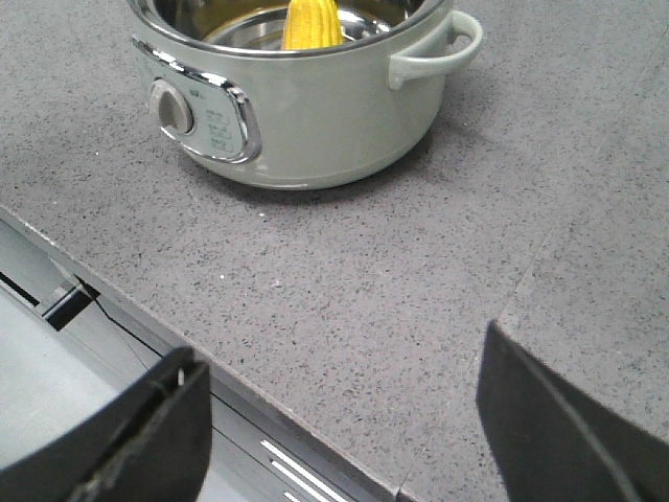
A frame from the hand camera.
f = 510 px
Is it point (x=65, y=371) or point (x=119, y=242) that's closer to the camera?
point (x=119, y=242)
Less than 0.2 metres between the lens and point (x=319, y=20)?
nope
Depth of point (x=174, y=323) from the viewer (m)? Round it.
around 0.35 metres
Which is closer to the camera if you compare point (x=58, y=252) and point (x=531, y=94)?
point (x=58, y=252)
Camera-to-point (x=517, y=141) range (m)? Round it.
around 0.45 metres
